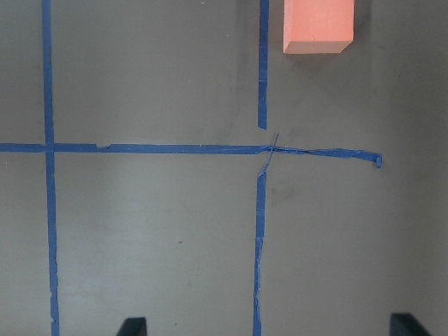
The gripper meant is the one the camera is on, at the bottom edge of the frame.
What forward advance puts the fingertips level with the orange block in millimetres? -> 236
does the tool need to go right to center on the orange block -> Yep
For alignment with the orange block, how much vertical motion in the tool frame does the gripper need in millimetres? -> 203 up
